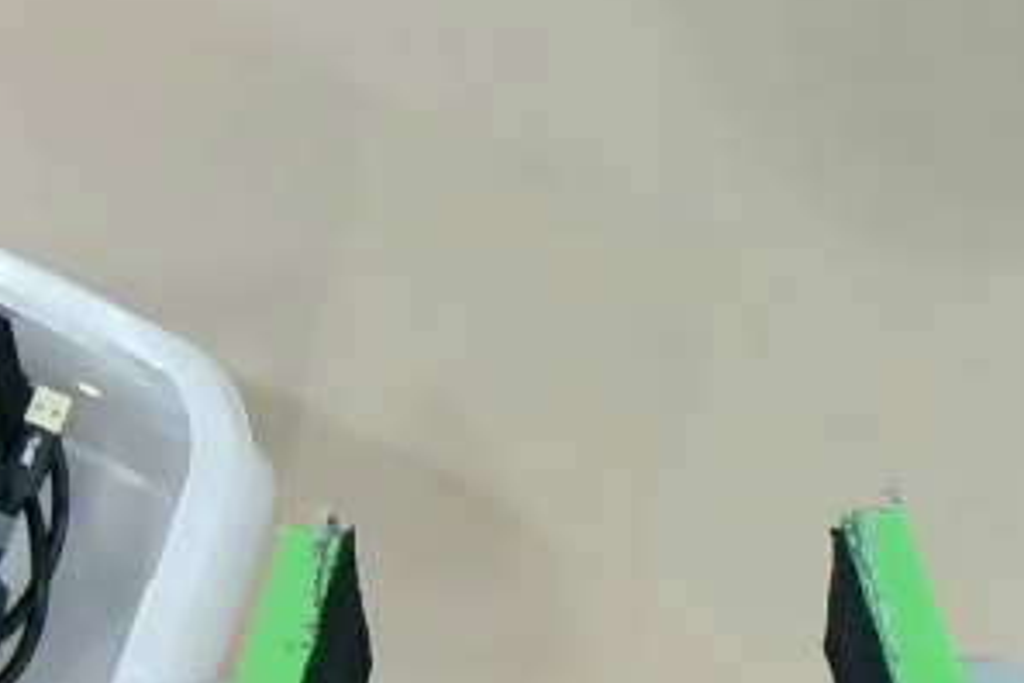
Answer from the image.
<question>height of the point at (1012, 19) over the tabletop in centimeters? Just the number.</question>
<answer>0.0</answer>
